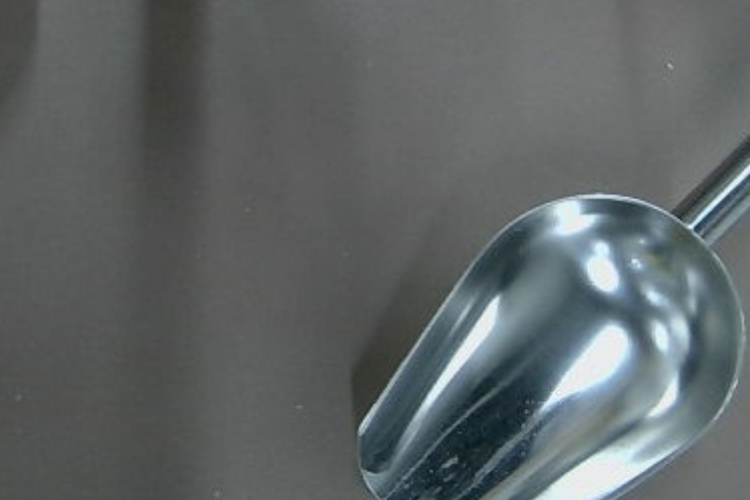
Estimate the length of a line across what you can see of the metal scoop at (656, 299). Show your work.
Actual span ≈ 8.7 cm
Edges: (545, 204), (739, 370)
Span in pixels = √((739 - 545)² + (370 - 204)²) = 255 px
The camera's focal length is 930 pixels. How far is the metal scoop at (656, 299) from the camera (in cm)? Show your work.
Distance = focal length × actual span / span in pixels = 930 × 8.7 / 255 = 31.7 cm
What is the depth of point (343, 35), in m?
0.38
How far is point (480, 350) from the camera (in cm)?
33.5
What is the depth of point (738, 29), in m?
0.39
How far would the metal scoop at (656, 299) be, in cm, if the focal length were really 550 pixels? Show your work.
Distance = focal length × actual span / span in pixels = 550 × 8.7 / 255 = 18.8 cm
